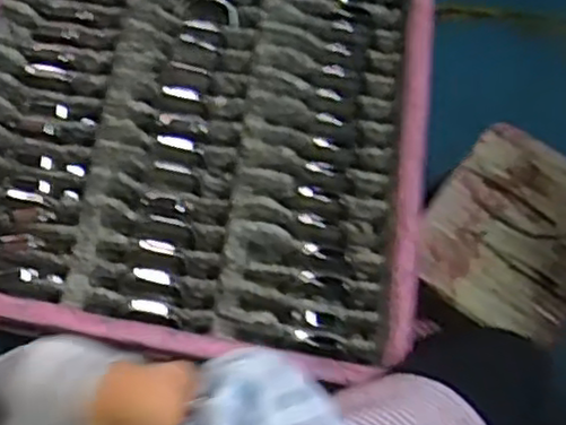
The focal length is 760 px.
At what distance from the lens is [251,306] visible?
852 mm

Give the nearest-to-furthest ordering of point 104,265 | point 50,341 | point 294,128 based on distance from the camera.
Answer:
point 50,341 → point 104,265 → point 294,128

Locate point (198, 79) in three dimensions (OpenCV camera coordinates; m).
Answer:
(-0.115, -0.172, 1.017)

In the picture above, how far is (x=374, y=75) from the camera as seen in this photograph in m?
1.053

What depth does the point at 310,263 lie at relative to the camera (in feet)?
3.006

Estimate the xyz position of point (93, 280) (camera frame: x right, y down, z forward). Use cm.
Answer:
(-21.0, 7.5, 82.5)

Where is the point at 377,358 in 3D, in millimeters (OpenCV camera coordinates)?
(93, 156, 842)

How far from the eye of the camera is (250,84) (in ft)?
3.246

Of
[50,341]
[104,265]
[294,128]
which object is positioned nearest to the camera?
[50,341]

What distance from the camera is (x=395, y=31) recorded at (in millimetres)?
1069

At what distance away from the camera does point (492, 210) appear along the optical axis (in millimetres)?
1158

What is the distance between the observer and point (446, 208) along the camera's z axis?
1106 mm

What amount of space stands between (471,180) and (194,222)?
16.95 inches

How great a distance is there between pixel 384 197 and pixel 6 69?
1.583 feet

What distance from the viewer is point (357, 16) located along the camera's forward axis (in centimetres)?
111.9

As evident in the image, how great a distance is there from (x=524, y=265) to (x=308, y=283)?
369 millimetres

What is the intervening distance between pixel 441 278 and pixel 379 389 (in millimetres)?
475

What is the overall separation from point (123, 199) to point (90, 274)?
0.331 feet

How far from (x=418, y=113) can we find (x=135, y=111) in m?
0.329

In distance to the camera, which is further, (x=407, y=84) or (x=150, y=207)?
(x=407, y=84)

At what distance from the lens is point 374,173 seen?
969 millimetres
